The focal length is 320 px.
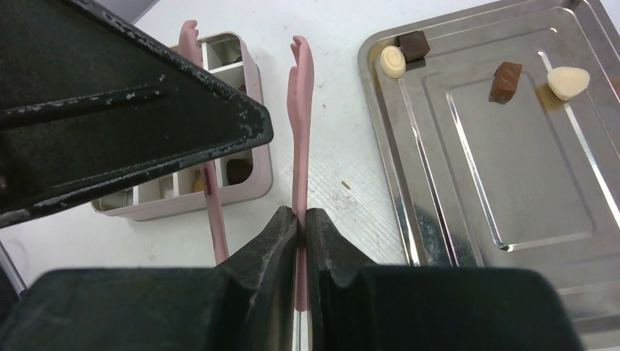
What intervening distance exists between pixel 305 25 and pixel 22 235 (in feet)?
1.468

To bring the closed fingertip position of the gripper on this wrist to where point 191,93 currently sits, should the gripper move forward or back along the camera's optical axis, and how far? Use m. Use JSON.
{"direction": "back", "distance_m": 0.053}

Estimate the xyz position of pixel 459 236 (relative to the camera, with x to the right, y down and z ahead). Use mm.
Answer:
(146, 59, 304)

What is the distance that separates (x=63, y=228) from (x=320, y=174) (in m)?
0.325

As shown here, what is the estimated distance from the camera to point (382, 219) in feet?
1.056

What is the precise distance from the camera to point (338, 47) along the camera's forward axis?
0.386 metres

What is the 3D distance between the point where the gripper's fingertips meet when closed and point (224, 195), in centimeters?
19.5

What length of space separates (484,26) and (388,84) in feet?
0.418

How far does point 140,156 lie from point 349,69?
32.4 centimetres

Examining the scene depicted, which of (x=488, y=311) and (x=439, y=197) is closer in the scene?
(x=488, y=311)

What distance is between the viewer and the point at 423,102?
347 millimetres

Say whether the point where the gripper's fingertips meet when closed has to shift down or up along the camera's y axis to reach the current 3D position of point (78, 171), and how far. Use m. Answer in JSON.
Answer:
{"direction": "up", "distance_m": 0.019}

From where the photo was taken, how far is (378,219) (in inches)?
12.71

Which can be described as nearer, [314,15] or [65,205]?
[65,205]

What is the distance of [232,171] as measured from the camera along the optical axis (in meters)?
0.338

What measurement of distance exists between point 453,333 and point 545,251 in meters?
0.334

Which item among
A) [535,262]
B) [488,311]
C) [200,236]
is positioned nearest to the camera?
[488,311]

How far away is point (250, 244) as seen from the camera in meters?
0.096

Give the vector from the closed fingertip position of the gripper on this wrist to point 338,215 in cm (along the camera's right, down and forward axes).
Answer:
(3.6, 2.4, 18.2)

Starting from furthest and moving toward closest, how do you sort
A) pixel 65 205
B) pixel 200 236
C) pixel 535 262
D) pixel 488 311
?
1. pixel 200 236
2. pixel 535 262
3. pixel 65 205
4. pixel 488 311

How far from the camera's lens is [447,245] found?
30.4cm

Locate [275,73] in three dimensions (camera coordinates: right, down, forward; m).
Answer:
(-0.040, -0.125, 0.392)

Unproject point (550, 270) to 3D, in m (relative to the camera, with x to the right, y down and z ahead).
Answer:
(0.219, 0.086, 0.283)

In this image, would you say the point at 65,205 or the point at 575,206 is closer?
the point at 65,205

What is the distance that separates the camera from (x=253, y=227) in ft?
1.133

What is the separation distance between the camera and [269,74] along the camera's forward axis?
0.394 m

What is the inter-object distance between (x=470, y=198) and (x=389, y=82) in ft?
0.504
